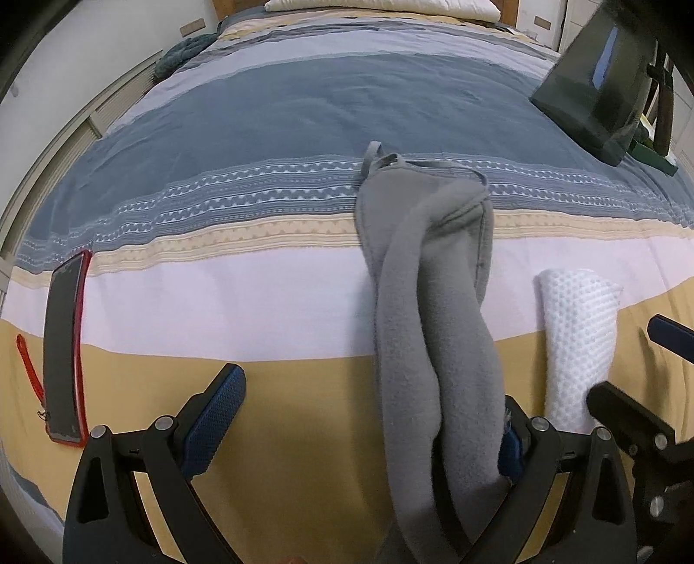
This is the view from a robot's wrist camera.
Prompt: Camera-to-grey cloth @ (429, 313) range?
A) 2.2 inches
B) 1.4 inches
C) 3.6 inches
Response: C)

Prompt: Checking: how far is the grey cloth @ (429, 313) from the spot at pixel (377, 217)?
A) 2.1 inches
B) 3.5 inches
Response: A)

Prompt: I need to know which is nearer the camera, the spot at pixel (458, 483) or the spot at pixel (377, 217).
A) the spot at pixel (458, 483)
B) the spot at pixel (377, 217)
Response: A)

